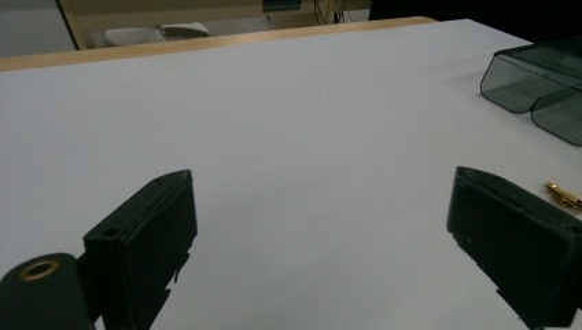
What is the distance between the camera and pixel (213, 300)? -> Close to 14.8 centimeters.
Let me know the depth of pixel (249, 195). -> 20.1 centimeters or so.
between pixel (169, 253) and pixel (298, 127) which is further from camera -> Pixel (298, 127), by depth.
How do pixel (286, 95) and pixel (385, 43) compare, which is closer to the camera? -> Pixel (286, 95), I think.
